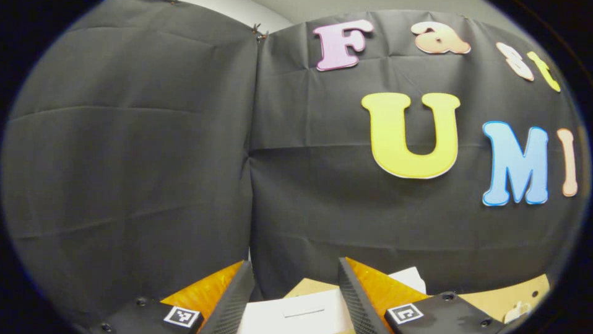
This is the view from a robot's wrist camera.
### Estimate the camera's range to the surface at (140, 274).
44.4 centimeters.

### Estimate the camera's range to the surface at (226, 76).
82.7 centimeters.

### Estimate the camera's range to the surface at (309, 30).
83.0 centimeters.

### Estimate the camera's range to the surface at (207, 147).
75.7 centimeters.

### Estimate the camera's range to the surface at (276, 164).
85.9 centimeters.

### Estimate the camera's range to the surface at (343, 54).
73.1 centimeters.

